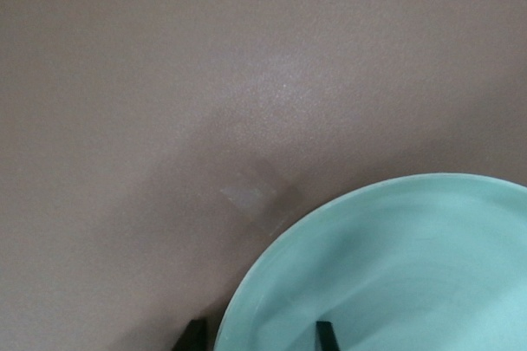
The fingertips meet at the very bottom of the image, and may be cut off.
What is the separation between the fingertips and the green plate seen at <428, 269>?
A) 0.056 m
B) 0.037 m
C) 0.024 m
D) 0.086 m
D) 0.086 m
